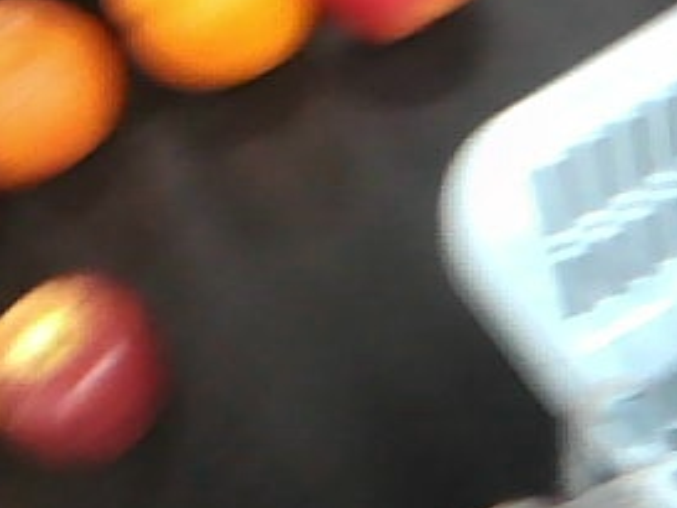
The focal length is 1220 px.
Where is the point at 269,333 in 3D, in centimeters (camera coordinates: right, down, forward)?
(-3.2, 3.6, 58.1)

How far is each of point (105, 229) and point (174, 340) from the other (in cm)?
8.1

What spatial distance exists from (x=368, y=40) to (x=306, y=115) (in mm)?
56

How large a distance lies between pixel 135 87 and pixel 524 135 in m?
0.31

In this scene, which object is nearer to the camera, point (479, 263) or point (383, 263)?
point (479, 263)

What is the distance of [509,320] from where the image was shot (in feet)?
1.28

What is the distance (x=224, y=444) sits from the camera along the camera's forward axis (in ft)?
1.83

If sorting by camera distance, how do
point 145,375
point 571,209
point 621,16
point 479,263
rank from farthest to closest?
point 621,16, point 145,375, point 571,209, point 479,263

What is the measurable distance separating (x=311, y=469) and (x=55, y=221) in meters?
0.20

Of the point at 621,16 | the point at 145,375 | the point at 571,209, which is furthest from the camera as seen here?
the point at 621,16

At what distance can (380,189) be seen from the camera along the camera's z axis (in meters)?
0.61

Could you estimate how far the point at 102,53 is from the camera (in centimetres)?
64.5

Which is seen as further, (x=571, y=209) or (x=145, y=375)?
(x=145, y=375)

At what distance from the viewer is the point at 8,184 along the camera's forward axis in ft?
2.16

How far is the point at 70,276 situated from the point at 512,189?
0.891 ft

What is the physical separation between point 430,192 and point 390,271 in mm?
46

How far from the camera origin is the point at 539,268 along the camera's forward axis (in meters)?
0.49

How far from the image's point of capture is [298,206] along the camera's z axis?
0.61 m

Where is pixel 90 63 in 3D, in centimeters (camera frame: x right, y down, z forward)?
(-12.8, -9.8, 62.3)

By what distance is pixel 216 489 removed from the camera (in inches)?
21.59

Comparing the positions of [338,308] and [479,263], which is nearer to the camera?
[479,263]

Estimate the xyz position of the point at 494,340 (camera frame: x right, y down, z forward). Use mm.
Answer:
(69, 38, 554)

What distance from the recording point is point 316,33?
0.67 m
